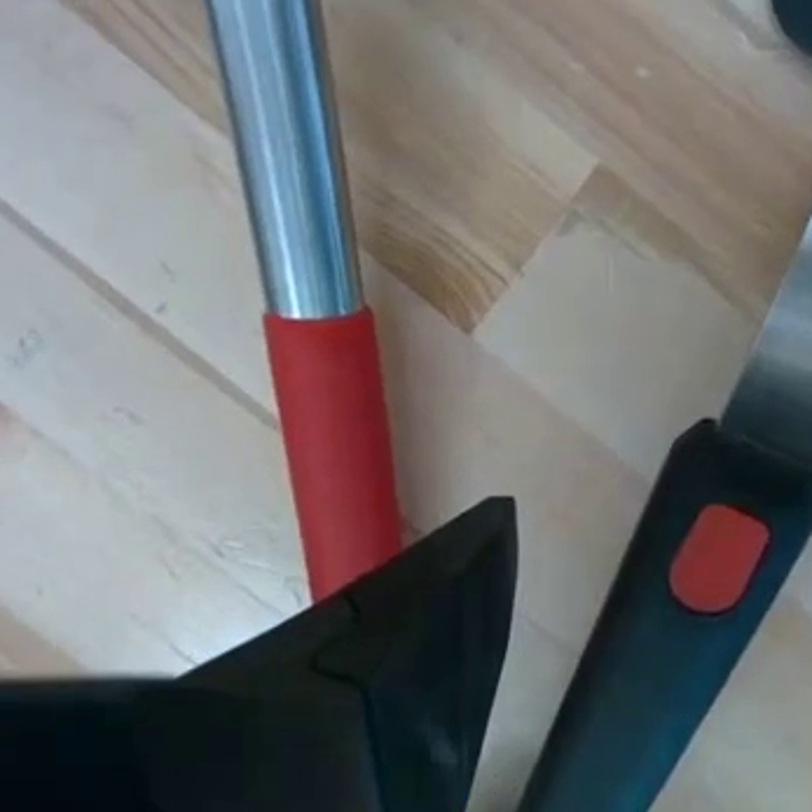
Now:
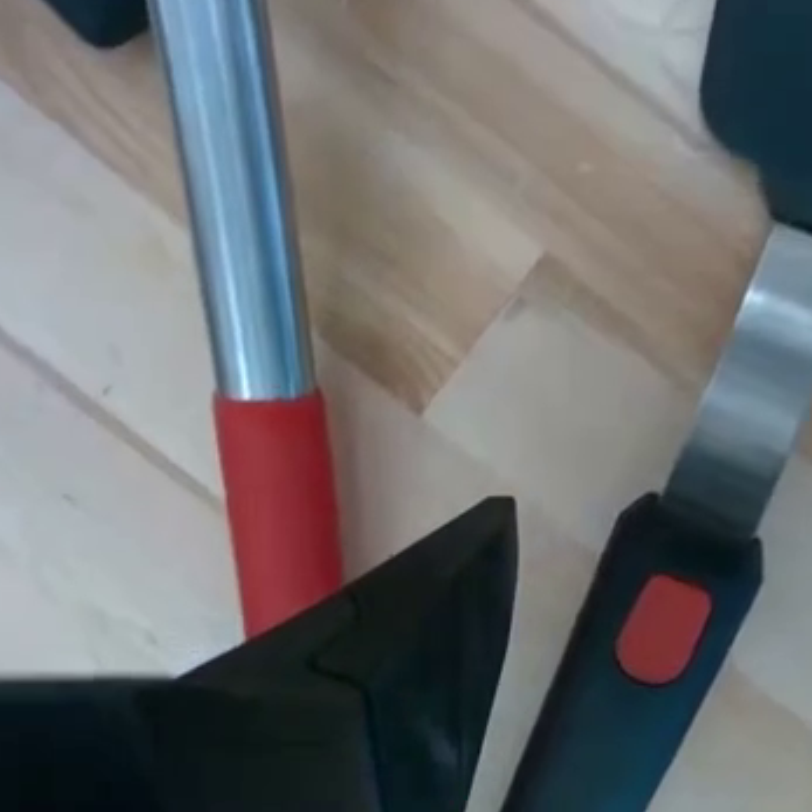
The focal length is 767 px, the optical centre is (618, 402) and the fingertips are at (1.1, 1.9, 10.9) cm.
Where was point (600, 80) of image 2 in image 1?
out of view
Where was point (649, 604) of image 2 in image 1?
[703, 534]
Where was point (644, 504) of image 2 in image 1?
[700, 431]
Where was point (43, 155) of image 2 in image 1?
[85, 65]
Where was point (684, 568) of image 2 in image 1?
[741, 498]
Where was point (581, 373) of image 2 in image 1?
[637, 293]
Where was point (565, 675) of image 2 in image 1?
[614, 605]
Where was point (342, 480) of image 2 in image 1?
[394, 401]
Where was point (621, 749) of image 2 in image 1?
[671, 677]
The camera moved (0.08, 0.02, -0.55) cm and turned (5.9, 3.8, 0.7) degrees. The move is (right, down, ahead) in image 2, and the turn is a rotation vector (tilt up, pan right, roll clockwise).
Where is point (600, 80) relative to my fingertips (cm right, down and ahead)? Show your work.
Same point in image 1: out of view, so can't triangulate
Depth ≈ 14.5 cm
Right of the camera = (x - centre x) * depth / focal length = (600 - 618) * 14.5 / 767 = -0.3 cm
Down from the camera = (y - centre y) * depth / focal length = (80 - 402) * 14.5 / 767 = -6.1 cm
From the fingertips = (right, down, depth) - fingertips = (-0.3, -6.1, 14.5) - (1.1, 1.9, 10.9) = (-1.4, -8.0, 3.6) cm
Between the fingers? no
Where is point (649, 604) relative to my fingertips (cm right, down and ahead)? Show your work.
Same point in image 1: (703, 534)
Lens distortion: small
With the camera's turn undone = (703, 534) rotated by (-5.9, -3.8, -0.7) degrees = (655, 615)
Shift in y = 615 - 604 = 11 px
Pixels from centre = 615 - 402 = 213 px
Depth = (focal length * move down - pixels from centre * move ahead) / shift = (767 * 0.02 - 213 * (-0.55)) / 11 = (15.34 - (-117.15)) / 11 = 132.49 / 11 = 12.0 cm
Right of the camera = (x - centre x) * depth / focal length = (649 - 618) * 12.0 / 767 = 0.5 cm
Down from the camera = (y - centre y) * depth / focal length = (604 - 402) * 12.0 / 767 = 3.2 cm
From the fingertips = (right, down, depth) - fingertips = (0.5, 3.2, 12.0) - (1.1, 1.9, 10.9) = (-0.6, 1.3, 1.1) cm
Between the fingers? maybe
